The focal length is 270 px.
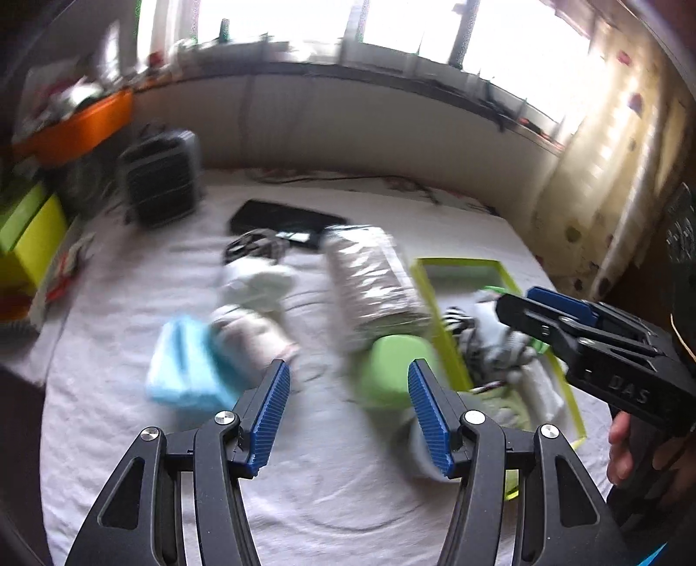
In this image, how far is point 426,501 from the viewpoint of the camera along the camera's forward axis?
0.563 feet

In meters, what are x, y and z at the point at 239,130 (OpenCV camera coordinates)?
(-0.206, -0.318, 0.415)

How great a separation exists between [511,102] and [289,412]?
0.748 meters

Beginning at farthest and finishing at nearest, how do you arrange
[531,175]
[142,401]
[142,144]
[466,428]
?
[531,175] > [142,144] > [142,401] > [466,428]

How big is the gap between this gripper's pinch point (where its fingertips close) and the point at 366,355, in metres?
0.090

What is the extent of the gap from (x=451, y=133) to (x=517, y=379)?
1.617 feet

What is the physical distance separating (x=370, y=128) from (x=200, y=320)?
1.485 ft

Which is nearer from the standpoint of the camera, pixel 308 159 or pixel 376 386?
pixel 376 386

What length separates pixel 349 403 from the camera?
223mm

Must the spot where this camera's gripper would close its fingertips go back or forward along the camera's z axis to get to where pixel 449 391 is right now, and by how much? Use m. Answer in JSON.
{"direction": "back", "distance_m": 0.039}

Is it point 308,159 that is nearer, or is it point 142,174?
point 142,174

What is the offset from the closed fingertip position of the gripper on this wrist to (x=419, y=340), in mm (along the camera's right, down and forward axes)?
(58, 1, 75)

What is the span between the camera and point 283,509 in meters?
0.155

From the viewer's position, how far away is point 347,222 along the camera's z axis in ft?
1.215

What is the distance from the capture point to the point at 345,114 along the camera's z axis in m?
0.425

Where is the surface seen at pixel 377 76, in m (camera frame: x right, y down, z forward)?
(0.056, -0.404, 0.372)

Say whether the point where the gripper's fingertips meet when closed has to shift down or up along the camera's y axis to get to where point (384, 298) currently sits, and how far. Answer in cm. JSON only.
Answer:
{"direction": "up", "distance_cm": 3.2}

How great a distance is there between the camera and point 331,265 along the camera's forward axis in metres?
0.266

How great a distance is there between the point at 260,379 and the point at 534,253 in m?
0.776

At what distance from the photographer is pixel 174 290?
0.846 feet

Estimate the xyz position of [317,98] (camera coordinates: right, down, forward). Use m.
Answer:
(-0.055, -0.364, 0.395)

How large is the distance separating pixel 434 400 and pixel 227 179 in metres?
0.489

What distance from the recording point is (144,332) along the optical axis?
0.719 ft

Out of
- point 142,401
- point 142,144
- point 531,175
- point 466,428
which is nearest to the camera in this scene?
point 466,428

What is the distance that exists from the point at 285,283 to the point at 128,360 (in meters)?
0.185

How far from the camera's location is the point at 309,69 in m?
0.351

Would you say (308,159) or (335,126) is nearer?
(335,126)
